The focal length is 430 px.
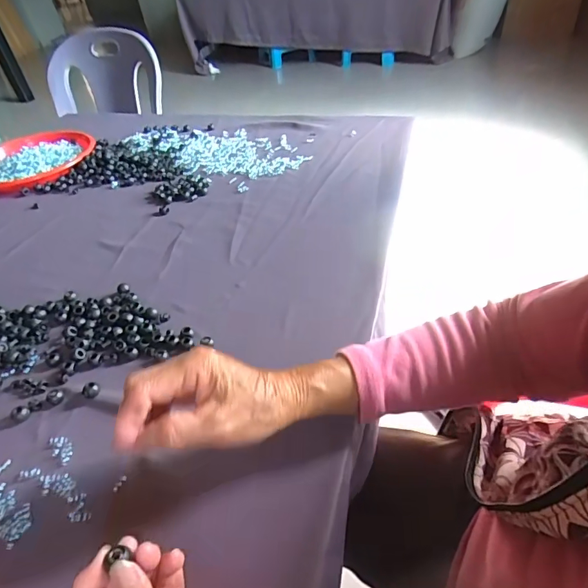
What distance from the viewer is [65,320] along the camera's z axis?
1.680 ft

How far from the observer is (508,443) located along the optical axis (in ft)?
1.35

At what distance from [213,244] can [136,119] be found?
2.293ft

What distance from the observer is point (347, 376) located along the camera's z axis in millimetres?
342

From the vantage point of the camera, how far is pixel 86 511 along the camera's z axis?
350mm

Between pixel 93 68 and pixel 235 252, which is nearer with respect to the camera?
pixel 235 252

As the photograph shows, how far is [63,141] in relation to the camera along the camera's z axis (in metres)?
0.88

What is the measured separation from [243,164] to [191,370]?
57.0 cm

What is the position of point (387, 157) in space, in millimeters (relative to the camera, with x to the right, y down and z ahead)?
(177, -258, 800)

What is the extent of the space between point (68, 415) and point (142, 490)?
0.12 m

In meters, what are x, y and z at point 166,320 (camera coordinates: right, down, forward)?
(-0.150, 0.030, 0.503)

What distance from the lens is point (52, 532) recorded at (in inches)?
13.42

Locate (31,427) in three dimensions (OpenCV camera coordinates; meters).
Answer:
(-0.251, 0.128, 0.413)

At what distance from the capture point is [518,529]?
309mm

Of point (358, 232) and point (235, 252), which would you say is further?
point (358, 232)

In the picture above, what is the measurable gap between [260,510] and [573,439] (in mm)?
251

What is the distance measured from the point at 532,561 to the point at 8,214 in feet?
2.72

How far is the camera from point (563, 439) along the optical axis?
323 mm

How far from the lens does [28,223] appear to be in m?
0.69

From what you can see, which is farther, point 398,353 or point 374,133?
point 374,133

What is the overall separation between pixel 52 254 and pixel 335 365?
488mm

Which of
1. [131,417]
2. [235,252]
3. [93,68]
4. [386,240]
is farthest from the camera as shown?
[93,68]

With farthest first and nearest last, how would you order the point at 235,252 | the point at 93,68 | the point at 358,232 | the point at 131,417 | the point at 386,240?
1. the point at 93,68
2. the point at 386,240
3. the point at 358,232
4. the point at 235,252
5. the point at 131,417
